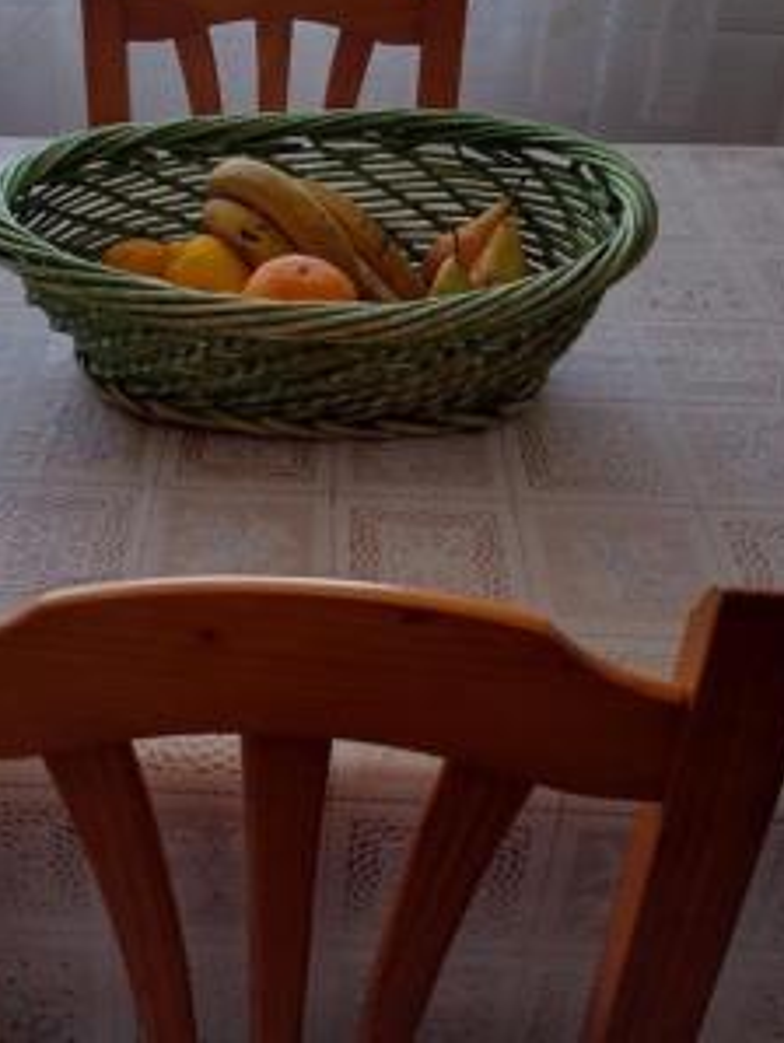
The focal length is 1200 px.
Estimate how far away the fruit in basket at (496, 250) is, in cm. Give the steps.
Opposite edges: (504, 219), (503, 284)
Actual size: about 4.1 cm
Apparent size = sqrt((504 - 503)^2 + (284 - 219)^2) = 65 px
Depth = focal length * actual size / apparent size = 1200 * 4.1 / 65 = 75.7 cm
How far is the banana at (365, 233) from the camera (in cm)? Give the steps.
Opposite edges: (314, 180), (414, 298)
Actual size: about 10.0 cm
Apparent size = sqrt((414 - 314)^2 + (298 - 180)^2) = 155 px
Depth = focal length * actual size / apparent size = 1200 * 10.0 / 155 = 77.4 cm
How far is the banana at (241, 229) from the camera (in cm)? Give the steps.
Opposite edges: (205, 201), (276, 257)
Actual size: about 5.7 cm
Apparent size = sqrt((276 - 205)^2 + (257 - 201)^2) = 90 px
Depth = focal length * actual size / apparent size = 1200 * 5.7 / 90 = 76.0 cm
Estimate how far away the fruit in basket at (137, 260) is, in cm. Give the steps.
Opposite edges: (105, 250), (170, 263)
Actual size: about 4.2 cm
Apparent size = sqrt((170 - 105)^2 + (263 - 250)^2) = 66 px
Depth = focal length * actual size / apparent size = 1200 * 4.2 / 66 = 76.4 cm
